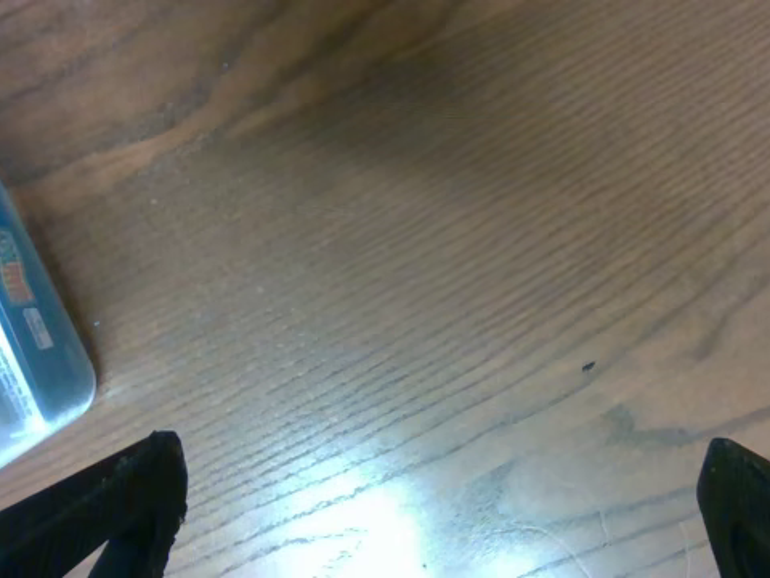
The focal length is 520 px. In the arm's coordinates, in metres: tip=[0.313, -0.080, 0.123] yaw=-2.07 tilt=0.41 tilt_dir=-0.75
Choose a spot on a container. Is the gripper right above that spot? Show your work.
Container: pixel (13, 370)
Spot straight below the gripper: (409, 357)
Gap right in the image ≈ -0.142 m
Gap up in the image ≈ 0.001 m
Image right, in the arm's axes = (cos(yaw), sin(yaw)) = (cos(-2.07), sin(-2.07)) = (-0.479, -0.878)
Image up, in the arm's axes = (-sin(yaw), cos(yaw)) = (0.878, -0.479)
Move = gap right × image right + gap up × image up = -0.142 × (-0.479, -0.878) + 0.001 × (0.878, -0.479) = (0.069, 0.124) m
Target = tip + move = (0.313, -0.080) + (0.069, 0.124) = (0.382, 0.044) m
Distance to move = √(0.069² + 0.124²) = 0.142 m
Lined up (within 0.02 m)? 0.142 ≥ 0.02, so no
